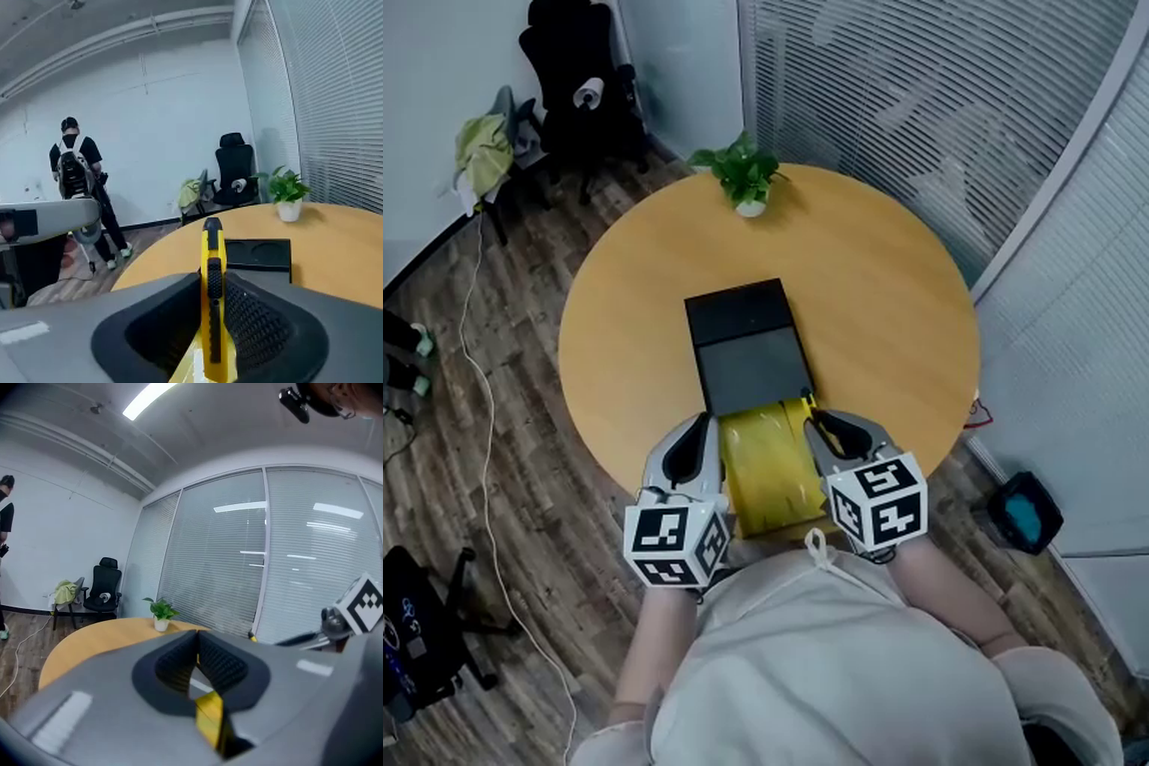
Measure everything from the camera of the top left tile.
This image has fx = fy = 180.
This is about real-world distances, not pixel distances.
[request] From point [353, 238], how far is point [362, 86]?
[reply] Approx. 61 cm.
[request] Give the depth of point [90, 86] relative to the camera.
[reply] Approx. 240 cm.
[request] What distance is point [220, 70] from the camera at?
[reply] Approx. 217 cm.
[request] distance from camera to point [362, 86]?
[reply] Approx. 45 cm.
